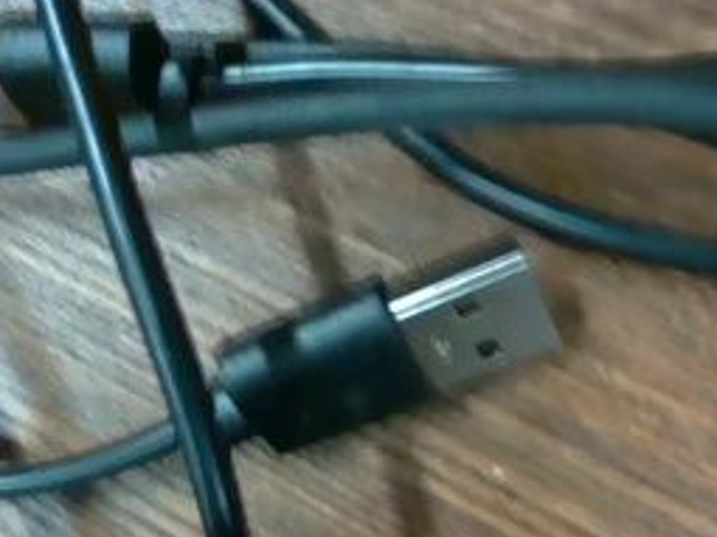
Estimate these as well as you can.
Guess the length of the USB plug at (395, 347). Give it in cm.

Roughly 3.0 centimetres at its longest.

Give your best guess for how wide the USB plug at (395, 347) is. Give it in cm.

roughly 1.3 centimetres

